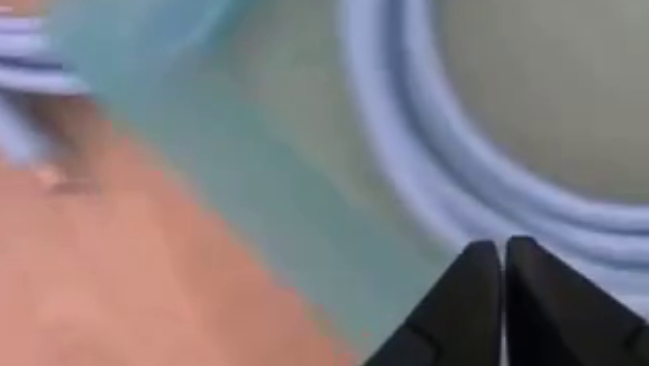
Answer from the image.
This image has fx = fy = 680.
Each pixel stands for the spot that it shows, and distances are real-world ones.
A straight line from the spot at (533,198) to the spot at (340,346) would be 0.068 m long.
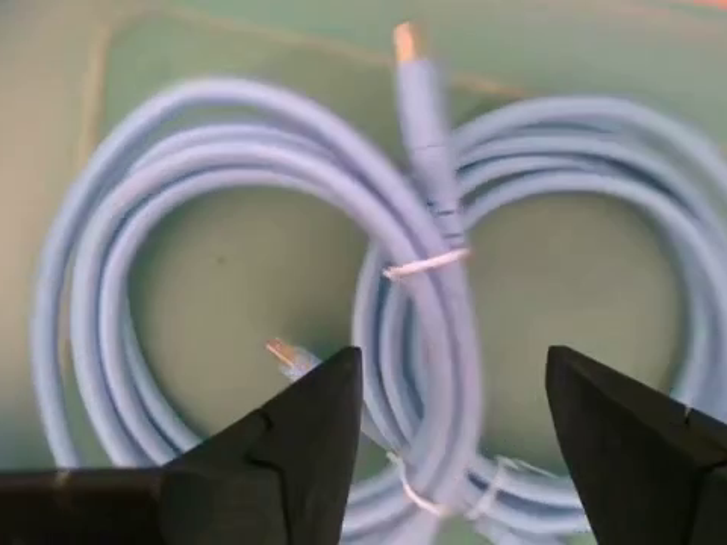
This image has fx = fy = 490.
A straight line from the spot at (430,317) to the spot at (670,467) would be 0.068 m long.
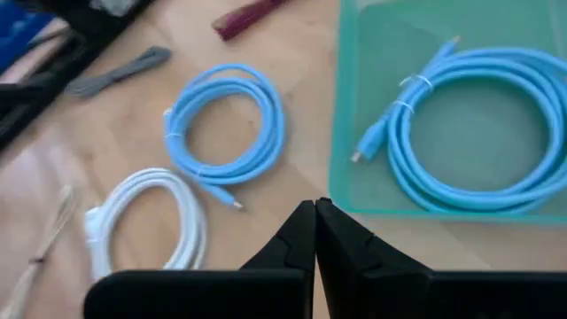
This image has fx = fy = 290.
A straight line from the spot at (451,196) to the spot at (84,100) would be 0.493 m long.
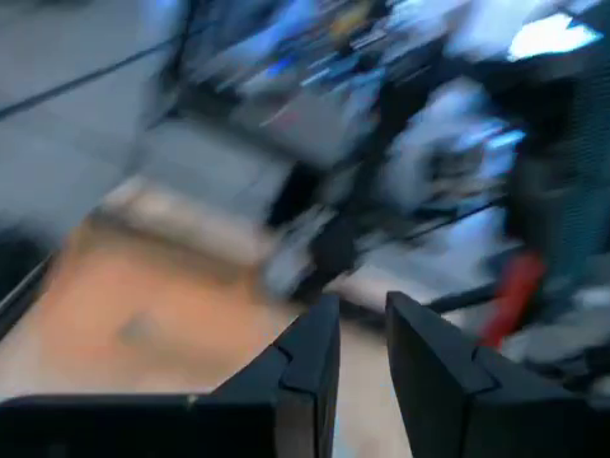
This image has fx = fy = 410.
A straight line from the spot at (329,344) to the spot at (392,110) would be 0.576 m long.
